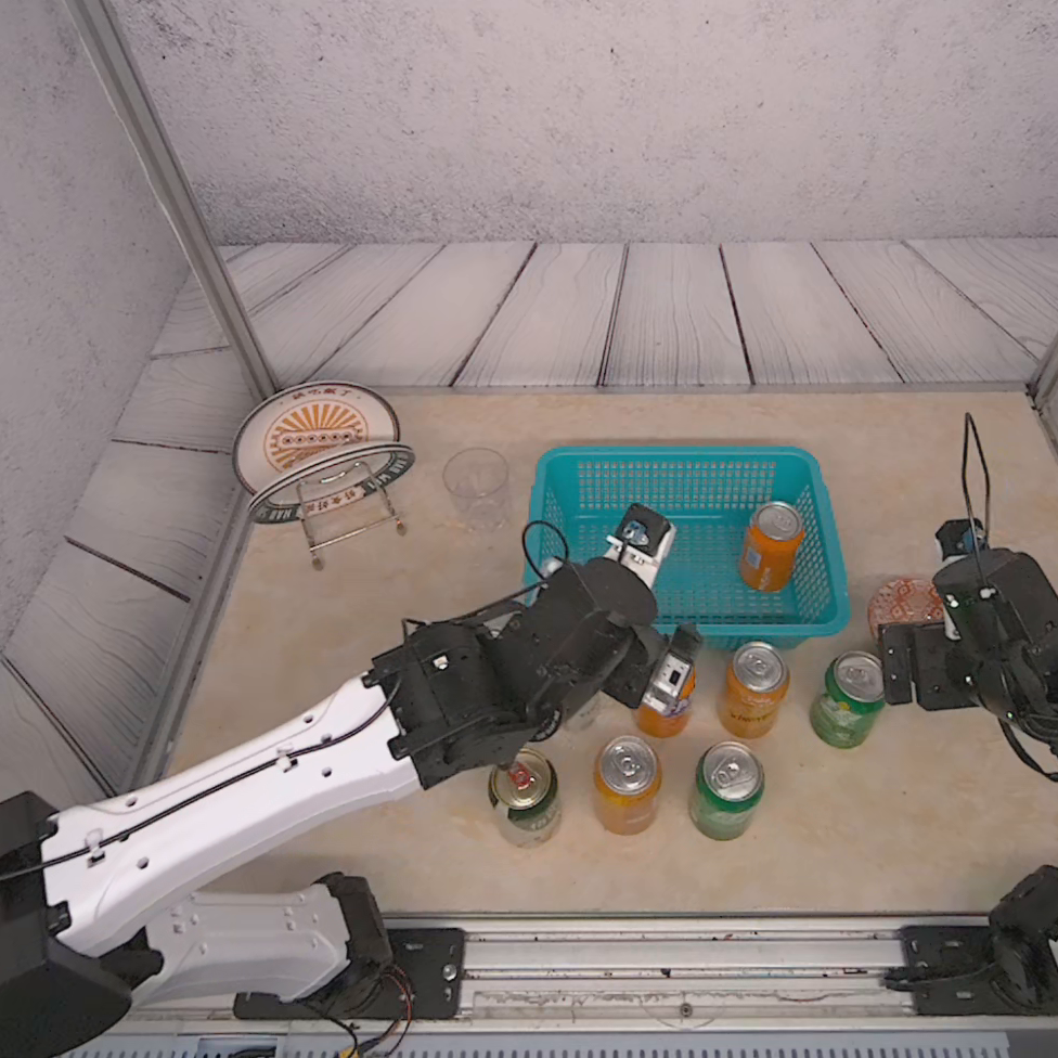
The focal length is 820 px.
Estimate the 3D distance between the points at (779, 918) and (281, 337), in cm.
98.0
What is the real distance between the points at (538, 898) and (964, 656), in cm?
47.0
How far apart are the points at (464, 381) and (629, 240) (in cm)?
36.0
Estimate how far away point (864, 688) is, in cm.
81.1
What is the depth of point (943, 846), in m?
0.82
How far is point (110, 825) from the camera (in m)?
0.42
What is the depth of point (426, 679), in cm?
48.1
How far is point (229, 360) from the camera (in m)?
1.18
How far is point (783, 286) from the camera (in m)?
1.12
